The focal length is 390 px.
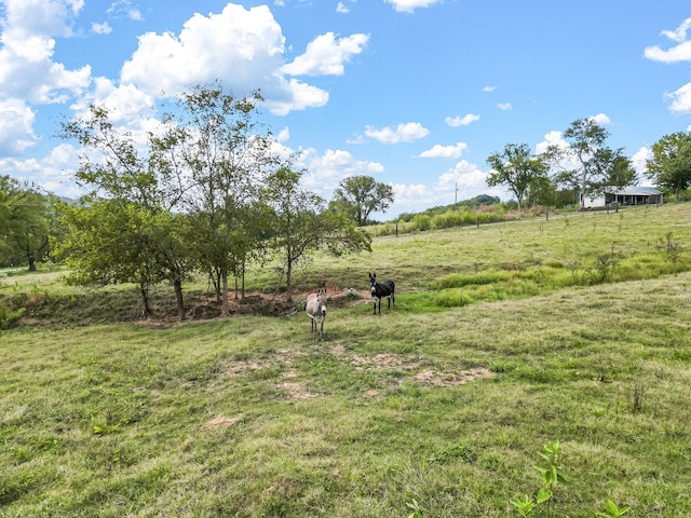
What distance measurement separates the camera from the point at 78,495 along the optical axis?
17.0ft

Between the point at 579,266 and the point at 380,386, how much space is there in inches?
646

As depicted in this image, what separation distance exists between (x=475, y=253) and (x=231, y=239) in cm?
1739

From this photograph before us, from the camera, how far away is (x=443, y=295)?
16.6 meters

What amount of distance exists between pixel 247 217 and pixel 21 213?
1773 cm

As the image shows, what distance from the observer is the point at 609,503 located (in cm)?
231

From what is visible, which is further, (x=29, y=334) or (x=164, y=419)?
(x=29, y=334)

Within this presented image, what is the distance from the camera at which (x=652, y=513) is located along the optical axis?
14.0 feet

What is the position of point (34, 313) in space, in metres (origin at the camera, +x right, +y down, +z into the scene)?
(-14.49, 2.54, 18.34)

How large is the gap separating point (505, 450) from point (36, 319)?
66.7 ft

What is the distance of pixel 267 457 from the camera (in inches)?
221

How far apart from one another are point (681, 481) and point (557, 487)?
155 cm

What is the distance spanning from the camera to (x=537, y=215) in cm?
5319

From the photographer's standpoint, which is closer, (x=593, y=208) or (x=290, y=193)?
(x=290, y=193)

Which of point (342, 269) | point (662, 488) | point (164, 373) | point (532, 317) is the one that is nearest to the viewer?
point (662, 488)

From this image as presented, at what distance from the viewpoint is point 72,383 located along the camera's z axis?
9312mm

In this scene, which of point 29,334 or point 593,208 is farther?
point 593,208

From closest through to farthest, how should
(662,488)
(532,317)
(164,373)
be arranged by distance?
1. (662,488)
2. (164,373)
3. (532,317)

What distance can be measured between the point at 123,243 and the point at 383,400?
12299 millimetres

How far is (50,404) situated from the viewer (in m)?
8.19

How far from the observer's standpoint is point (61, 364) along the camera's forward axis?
437 inches

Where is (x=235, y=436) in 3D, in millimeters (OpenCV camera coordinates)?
(-1797, 2912, 6465)

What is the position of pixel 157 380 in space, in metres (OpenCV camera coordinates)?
(-4.53, 2.92, 9.48)
